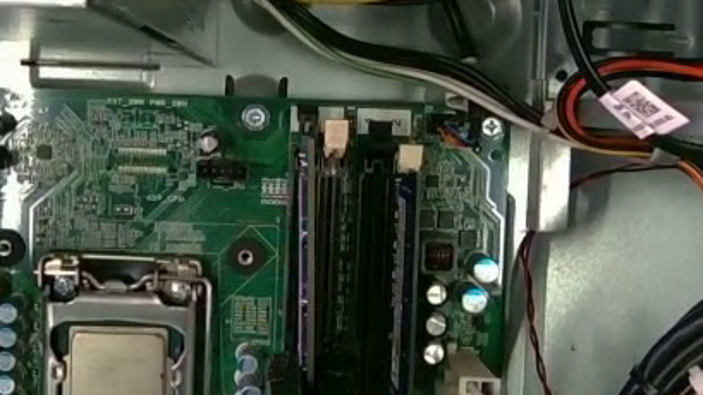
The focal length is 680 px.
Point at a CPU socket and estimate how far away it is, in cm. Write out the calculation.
Location: (124, 320)
Edge pixels: (47, 359), (209, 354)
Span in the image = √((209 − 47)² + (359 − 354)²) = 162 px
Actual span ≈ 4.9 cm
Depth = focal length × actual span ÷ span in the image = 680 × 4.9 ÷ 162 = 20.6 cm
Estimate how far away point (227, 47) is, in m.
0.219
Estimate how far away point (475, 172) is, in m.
0.209
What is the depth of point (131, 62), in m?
0.213
